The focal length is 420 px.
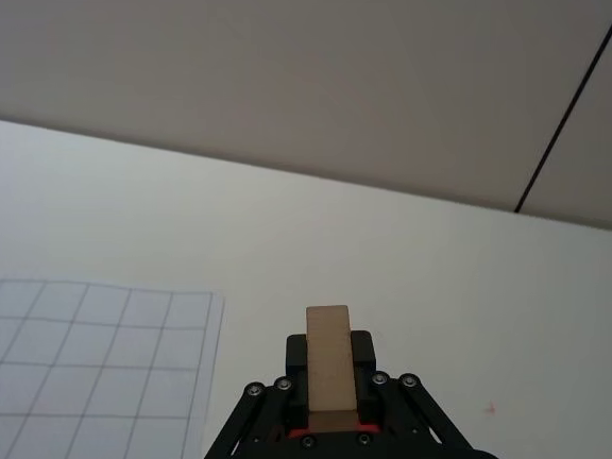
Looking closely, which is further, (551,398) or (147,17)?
(147,17)

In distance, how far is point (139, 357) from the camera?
0.813ft

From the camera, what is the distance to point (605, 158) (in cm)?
39.1

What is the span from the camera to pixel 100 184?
1.135 ft

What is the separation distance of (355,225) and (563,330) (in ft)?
0.594

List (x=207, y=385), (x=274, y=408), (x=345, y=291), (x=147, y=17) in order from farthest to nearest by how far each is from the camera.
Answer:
(x=147, y=17) → (x=345, y=291) → (x=207, y=385) → (x=274, y=408)

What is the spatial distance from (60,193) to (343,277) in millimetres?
231

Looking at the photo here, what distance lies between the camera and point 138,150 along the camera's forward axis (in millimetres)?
389

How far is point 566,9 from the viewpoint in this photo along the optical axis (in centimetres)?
32.5

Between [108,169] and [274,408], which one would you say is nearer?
[274,408]

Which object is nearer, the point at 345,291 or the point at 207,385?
the point at 207,385

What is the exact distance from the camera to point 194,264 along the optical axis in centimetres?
30.2

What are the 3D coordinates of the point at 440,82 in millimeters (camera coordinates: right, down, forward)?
(118, -129, 364)

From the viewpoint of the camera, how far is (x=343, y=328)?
0.160 meters

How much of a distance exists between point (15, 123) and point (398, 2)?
0.357 metres

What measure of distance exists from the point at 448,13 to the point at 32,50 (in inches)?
14.00

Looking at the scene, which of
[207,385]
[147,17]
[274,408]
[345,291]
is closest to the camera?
[274,408]

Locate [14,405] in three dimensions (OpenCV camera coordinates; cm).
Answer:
(-15.3, 9.2, 22.0)

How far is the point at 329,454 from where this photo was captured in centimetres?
10.5

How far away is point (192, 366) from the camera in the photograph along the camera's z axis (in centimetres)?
24.9

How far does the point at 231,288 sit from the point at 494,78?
11.23 inches

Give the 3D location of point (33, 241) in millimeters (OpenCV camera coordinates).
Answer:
(-190, 9, 296)

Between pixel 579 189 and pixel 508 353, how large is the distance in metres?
0.225
